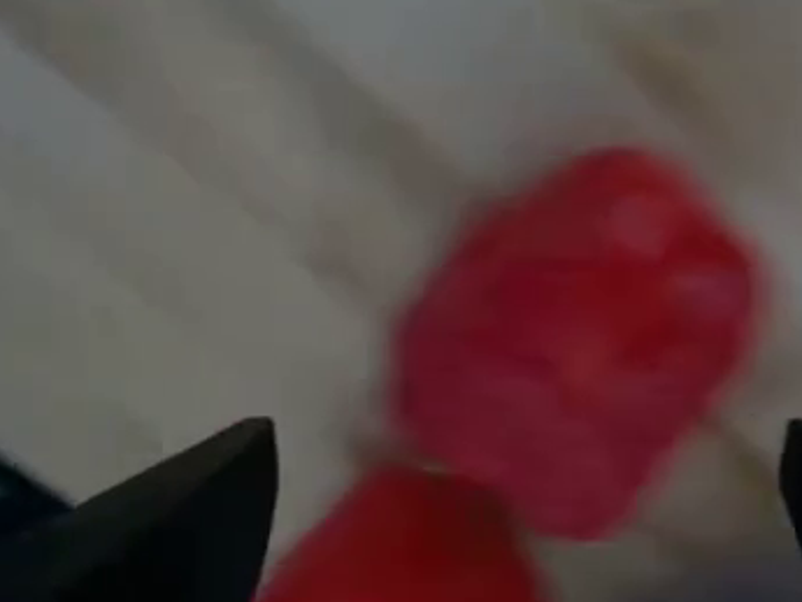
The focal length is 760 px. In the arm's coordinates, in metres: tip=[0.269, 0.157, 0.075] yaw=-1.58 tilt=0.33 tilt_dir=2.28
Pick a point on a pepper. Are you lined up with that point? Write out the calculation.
Pepper: pixel (577, 338)
Where the gripper would land: (570, 329)
Error right in the image ≈ 0.002 m
Error up in the image ≈ -0.002 m
Image right, in the arm's axes = (cos(yaw), sin(yaw)) = (cos(-1.58), sin(-1.58)) = (-0.009, -1.000)
Image up, in the arm's axes = (-sin(yaw), cos(yaw)) = (1.000, -0.009)
Move = error right × image right + error up × image up = 0.002 × (-0.009, -1.000) + (-0.002) × (1.000, -0.009) = (-0.002, -0.002) m
Target = tip + move = (0.269, 0.157) + (-0.002, -0.002) = (0.267, 0.155) m
Distance to move = √((-0.002)² + (-0.002)²) = 0.003 m
Lined up (within 0.02 m)? 0.003 < 0.02, so yes
